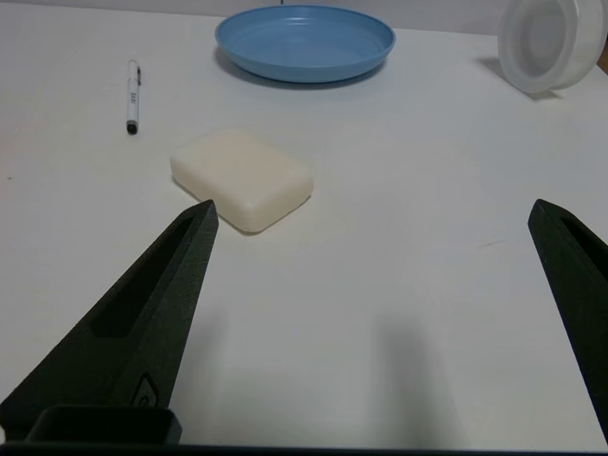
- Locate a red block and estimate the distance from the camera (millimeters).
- not in view
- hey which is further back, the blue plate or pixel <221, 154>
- the blue plate
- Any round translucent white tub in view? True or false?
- true
